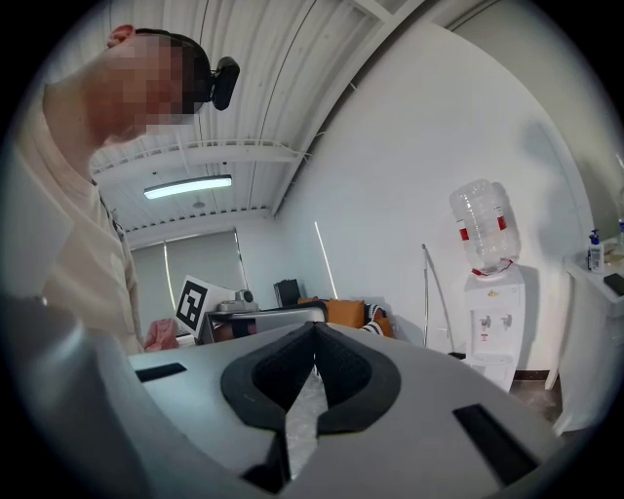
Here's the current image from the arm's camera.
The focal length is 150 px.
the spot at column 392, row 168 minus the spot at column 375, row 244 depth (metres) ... -0.3
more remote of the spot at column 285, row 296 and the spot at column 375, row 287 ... spot at column 285, row 296
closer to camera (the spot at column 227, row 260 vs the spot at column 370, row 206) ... spot at column 370, row 206
